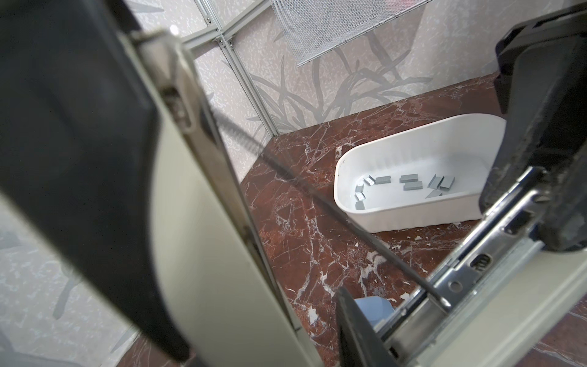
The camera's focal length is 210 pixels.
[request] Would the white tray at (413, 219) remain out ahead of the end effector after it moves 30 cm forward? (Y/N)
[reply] N
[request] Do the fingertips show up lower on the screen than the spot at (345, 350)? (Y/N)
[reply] N
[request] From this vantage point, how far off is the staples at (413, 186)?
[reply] around 35.6 cm
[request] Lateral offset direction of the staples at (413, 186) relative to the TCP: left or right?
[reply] right
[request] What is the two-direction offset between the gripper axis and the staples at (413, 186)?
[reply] right by 21.3 cm, down by 7.7 cm
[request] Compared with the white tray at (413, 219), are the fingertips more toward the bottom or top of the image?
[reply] bottom
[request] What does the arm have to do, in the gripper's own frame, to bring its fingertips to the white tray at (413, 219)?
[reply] right by 17.1 cm, down by 8.4 cm, forward by 17.2 cm
